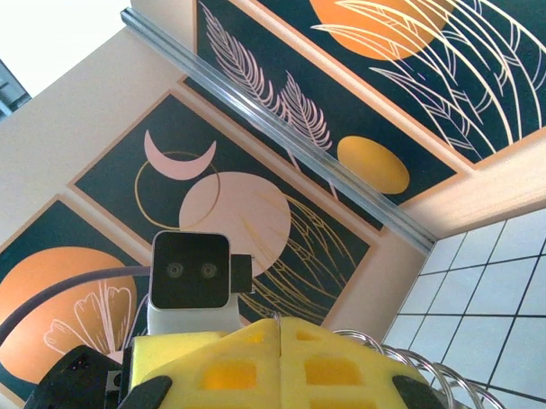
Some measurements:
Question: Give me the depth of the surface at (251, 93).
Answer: The distance from the camera to the surface at (251, 93) is 854 millimeters.

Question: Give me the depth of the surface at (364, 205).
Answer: The distance from the camera to the surface at (364, 205) is 867 millimeters.

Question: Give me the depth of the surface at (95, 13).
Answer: The distance from the camera to the surface at (95, 13) is 1008 millimeters.

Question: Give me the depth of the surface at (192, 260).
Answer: The distance from the camera to the surface at (192, 260) is 193 millimeters.

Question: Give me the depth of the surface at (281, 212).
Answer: The distance from the camera to the surface at (281, 212) is 834 millimeters.

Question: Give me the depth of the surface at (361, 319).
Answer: The distance from the camera to the surface at (361, 319) is 789 millimeters.

